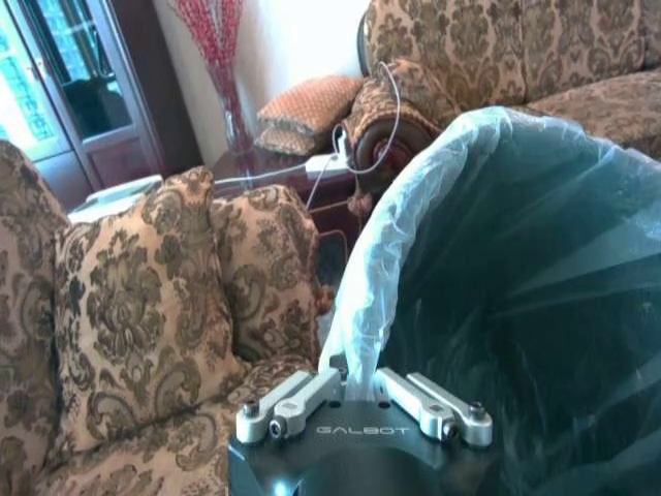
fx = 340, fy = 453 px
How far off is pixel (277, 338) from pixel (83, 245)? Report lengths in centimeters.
48.2
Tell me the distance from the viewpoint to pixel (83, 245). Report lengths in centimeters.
77.3
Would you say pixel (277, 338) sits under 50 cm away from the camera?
No
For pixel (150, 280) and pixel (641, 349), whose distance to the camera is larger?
pixel (150, 280)
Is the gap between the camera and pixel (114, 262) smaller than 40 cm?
No
